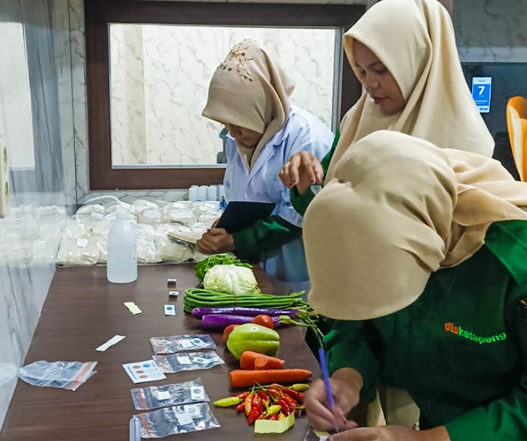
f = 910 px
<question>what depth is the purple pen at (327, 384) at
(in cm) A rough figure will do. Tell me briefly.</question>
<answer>Close to 152 centimetres.</answer>
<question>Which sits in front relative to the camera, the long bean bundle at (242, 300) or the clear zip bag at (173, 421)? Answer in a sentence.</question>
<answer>The nearer one is the clear zip bag.</answer>
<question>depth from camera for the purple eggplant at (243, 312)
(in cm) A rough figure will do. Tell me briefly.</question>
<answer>About 193 centimetres.</answer>
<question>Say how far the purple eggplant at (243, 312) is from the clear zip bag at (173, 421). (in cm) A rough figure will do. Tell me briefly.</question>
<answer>Straight line: 41 centimetres.</answer>
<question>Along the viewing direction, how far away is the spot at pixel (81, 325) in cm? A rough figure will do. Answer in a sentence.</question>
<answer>Its depth is about 193 centimetres.</answer>
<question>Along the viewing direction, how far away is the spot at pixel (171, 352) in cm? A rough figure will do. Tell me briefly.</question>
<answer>Approximately 181 centimetres.</answer>
